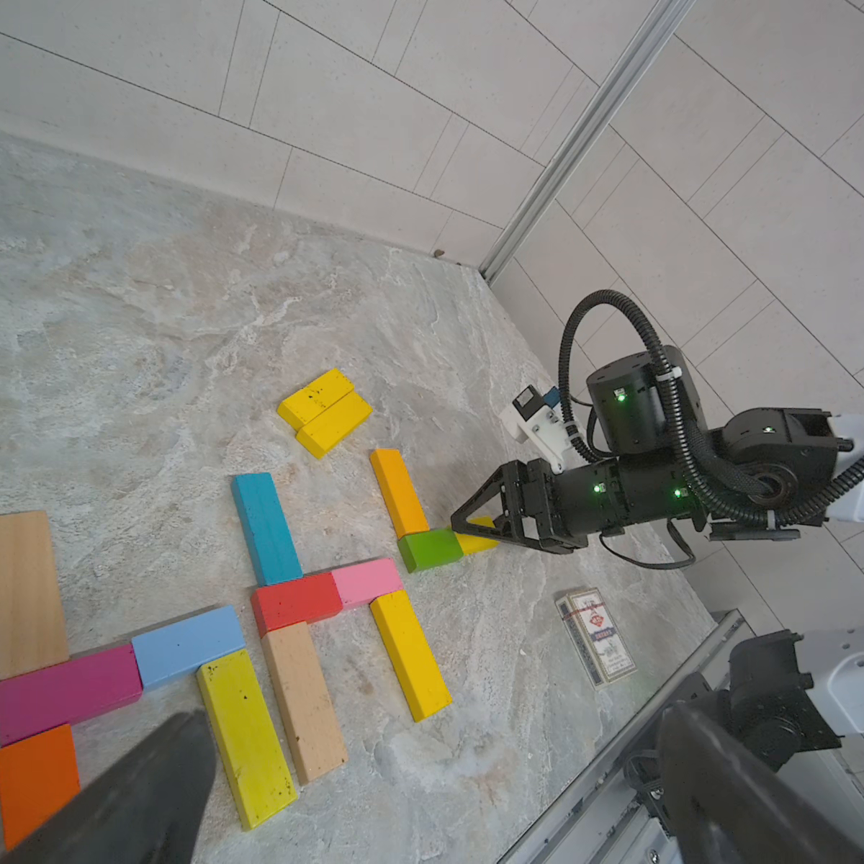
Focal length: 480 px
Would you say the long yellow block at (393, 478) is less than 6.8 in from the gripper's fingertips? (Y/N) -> N
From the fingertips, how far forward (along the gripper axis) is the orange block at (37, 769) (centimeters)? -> 7.9 cm
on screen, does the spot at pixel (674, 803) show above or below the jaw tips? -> Below
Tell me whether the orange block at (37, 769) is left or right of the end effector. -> Left
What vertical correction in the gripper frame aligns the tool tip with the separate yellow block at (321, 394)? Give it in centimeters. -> 7.8 cm down
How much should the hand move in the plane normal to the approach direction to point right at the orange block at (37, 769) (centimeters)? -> 19.1 cm to the left, 14.1 cm down
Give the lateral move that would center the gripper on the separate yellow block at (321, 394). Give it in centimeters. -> 11.5 cm to the left
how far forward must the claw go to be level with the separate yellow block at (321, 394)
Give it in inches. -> 15.2 in
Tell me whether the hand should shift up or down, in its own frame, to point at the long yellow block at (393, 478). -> Down
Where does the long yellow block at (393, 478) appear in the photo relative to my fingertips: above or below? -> Above
